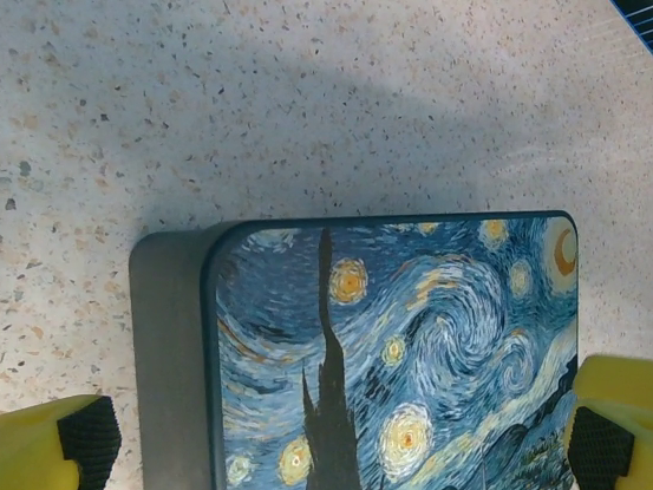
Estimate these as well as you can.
which is deeper the point at (x=285, y=141) or the lid @ (x=403, y=371) Answer: point at (x=285, y=141)
From the camera, how far is the point at (x=518, y=268) (mm)? Roughly is fine. Just the number. Answer: 173
Could you work out the distance between the point at (x=285, y=141) and the lid @ (x=403, y=371) (mm)? Roughly is fine. Just the number. Answer: 110
Work out how far the point at (x=428, y=452) is from the point at (x=518, y=268). Give it in mm. Roughly is fine. Just the number. Answer: 76
Say which is nearer to the lens: the point at (x=241, y=115) or the point at (x=141, y=357). Answer: point at (x=141, y=357)
how far away is the point at (x=428, y=452) from the camera in this shot
Give it in mm. Roughly is fine. Just the number. Answer: 144
The point at (x=317, y=321) and the point at (x=585, y=50): which is further from the camera? Answer: point at (x=585, y=50)
